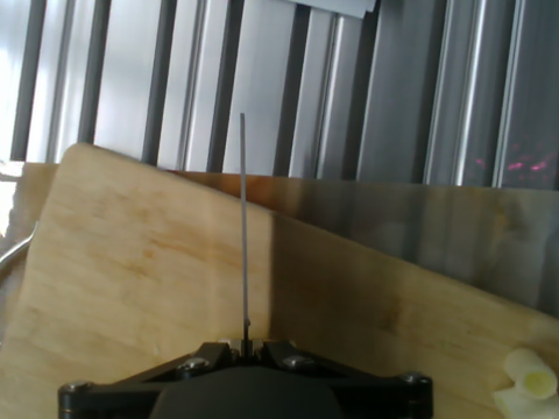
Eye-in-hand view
- Pixel x=390, y=86 is how far from the camera? [centimetres] Tell me briefly.
- Looks like 31.2 centimeters.
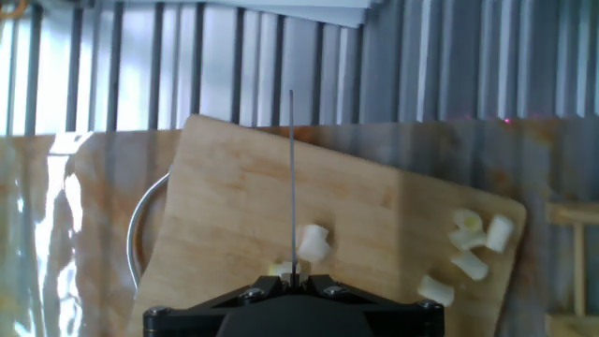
- Pixel x=149, y=136 is how far from the camera? [centimetres] Tell me briefly.
- Looks like 41.4 centimeters.
